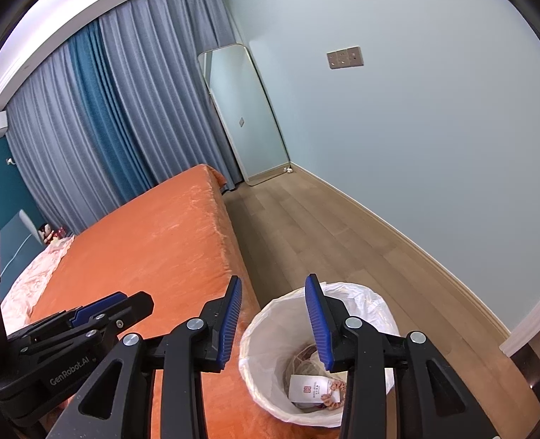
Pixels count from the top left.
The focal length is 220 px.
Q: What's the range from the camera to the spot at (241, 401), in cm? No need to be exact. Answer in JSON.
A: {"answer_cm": 26}
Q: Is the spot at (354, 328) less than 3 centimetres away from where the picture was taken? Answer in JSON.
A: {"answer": false}
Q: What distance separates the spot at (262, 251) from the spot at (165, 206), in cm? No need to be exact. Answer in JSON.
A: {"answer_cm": 61}
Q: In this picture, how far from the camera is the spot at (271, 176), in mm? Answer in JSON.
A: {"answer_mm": 2156}
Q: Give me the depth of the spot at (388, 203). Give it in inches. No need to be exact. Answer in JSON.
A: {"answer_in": 40}
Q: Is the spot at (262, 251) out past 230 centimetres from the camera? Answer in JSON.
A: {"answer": false}
